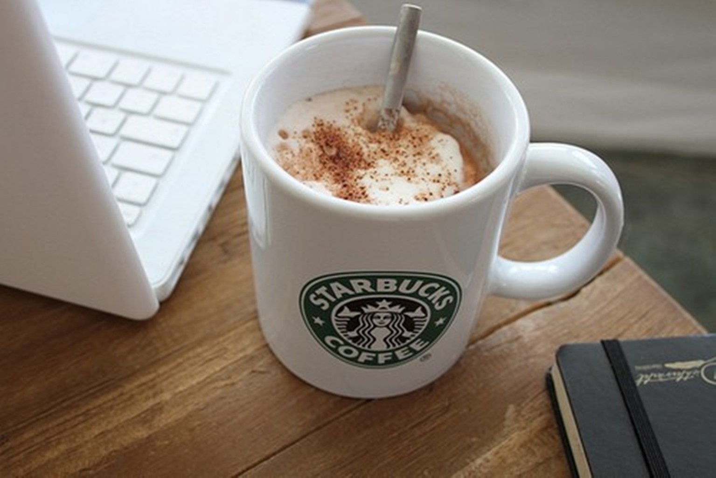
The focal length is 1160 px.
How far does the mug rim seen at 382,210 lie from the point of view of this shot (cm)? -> The depth is 32.7 cm.
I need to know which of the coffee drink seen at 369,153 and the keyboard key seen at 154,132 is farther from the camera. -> the keyboard key
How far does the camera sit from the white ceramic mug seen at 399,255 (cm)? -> 33.7 cm.
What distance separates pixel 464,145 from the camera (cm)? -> About 39.1 cm.
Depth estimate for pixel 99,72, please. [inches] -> It's about 18.7 in away.
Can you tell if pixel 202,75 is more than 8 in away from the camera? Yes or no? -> Yes
